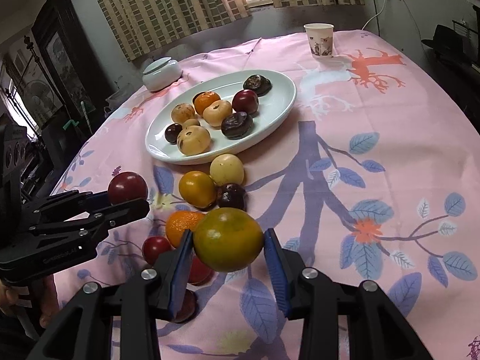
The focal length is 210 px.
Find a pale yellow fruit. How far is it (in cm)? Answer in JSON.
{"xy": [226, 169], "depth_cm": 21.2}
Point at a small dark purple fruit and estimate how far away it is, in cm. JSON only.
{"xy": [235, 125], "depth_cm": 26.4}
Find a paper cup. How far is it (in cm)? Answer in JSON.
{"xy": [320, 34], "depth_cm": 34.1}
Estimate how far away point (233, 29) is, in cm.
98.3
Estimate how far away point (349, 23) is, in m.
0.734
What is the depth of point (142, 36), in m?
1.016
